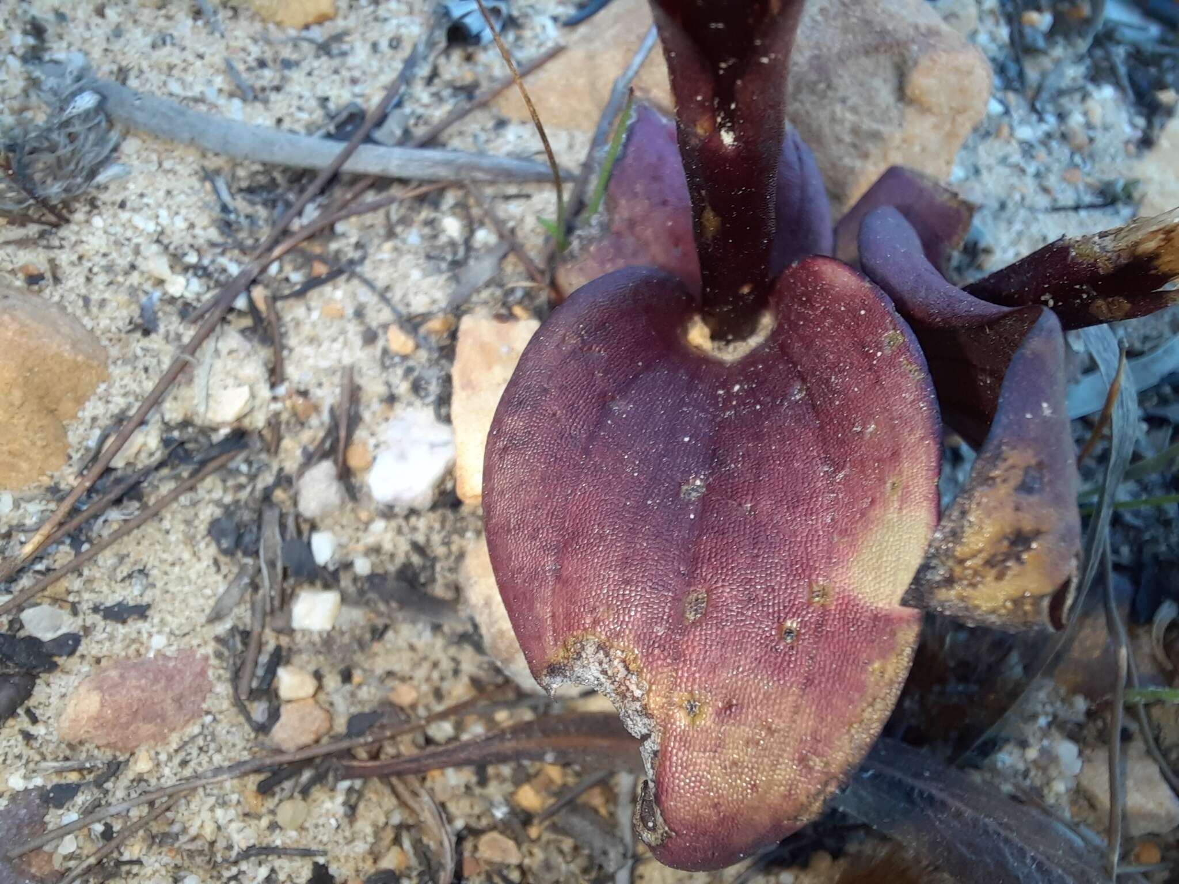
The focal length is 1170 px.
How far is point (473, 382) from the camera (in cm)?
15.8
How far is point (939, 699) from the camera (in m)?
0.15
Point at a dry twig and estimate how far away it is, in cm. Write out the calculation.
Pixel: (302, 146)
Edges: (86, 86), (546, 178)
Apparent size = sqrt((546 - 86)^2 + (178 - 86)^2) = 469 px
Physical size ≈ 6.8 cm
Depth = focal length * physical size / apparent size = 1170 * 6.8 / 469 = 17.0 cm
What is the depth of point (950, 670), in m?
0.15
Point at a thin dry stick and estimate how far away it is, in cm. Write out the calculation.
Pixel: (208, 324)
Edges: (10, 574), (415, 46)
Apparent size = sqrt((415 - 10)^2 + (574 - 46)^2) = 665 px
Physical size ≈ 9.2 cm
Depth = focal length * physical size / apparent size = 1170 * 9.2 / 665 = 16.2 cm
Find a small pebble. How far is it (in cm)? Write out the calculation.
Pixel: (411, 460)
Edges: (391, 506), (433, 412)
Apparent size = sqrt((433 - 391)^2 + (506 - 412)^2) = 103 px
Physical size ≈ 1.4 cm
Depth = focal length * physical size / apparent size = 1170 * 1.4 / 103 = 15.9 cm
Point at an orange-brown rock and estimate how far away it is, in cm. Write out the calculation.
Pixel: (136, 701)
Edges: (58, 728), (208, 677)
Apparent size = sqrt((208 - 58)^2 + (728 - 677)^2) = 158 px
Physical size ≈ 2.0 cm
Depth = focal length * physical size / apparent size = 1170 * 2.0 / 158 = 14.8 cm
